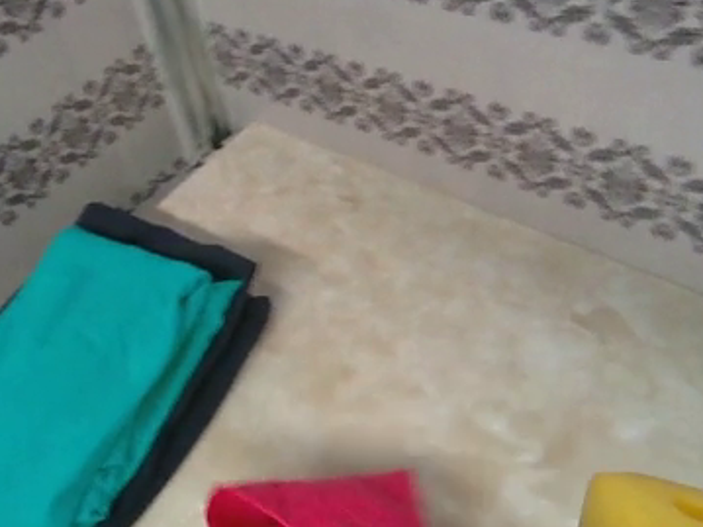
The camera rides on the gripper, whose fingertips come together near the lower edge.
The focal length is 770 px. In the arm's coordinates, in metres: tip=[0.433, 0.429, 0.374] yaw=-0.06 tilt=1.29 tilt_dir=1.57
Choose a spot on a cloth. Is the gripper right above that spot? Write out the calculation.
Cloth: pixel (32, 430)
Spot straight below the gripper: below the image
Offset right in the image ≈ -0.203 m
Offset up in the image ≈ 0.222 m
Image right, in the arm's axes = (cos(yaw), sin(yaw)) = (cos(-0.06), sin(-0.06)) = (0.998, -0.060)
Image up, in the arm's axes = (-sin(yaw), cos(yaw)) = (0.060, 0.998)
Move = offset right × image right + offset up × image up = -0.203 × (0.998, -0.060) + 0.222 × (0.060, 0.998) = (-0.189, 0.234) m
Target = tip + move = (0.433, 0.429) + (-0.189, 0.234) = (0.244, 0.663) m
Length of the move = √((-0.189)² + 0.234²) = 0.301 m
Lined up (within 0.02 m)? 0.301 ≥ 0.02, so no
